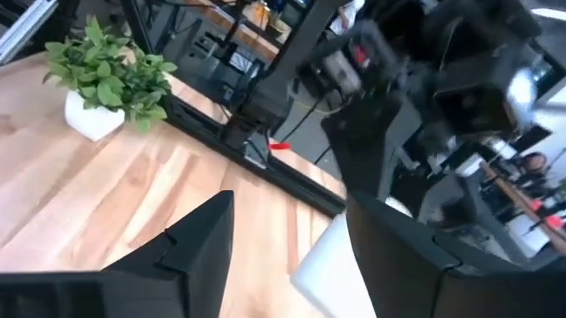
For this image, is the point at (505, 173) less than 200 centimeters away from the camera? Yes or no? No
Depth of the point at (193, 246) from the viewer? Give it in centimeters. 6.7 centimeters
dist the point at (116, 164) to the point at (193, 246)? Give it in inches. 17.3 inches
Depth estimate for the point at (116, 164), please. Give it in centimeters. 44.9 centimeters
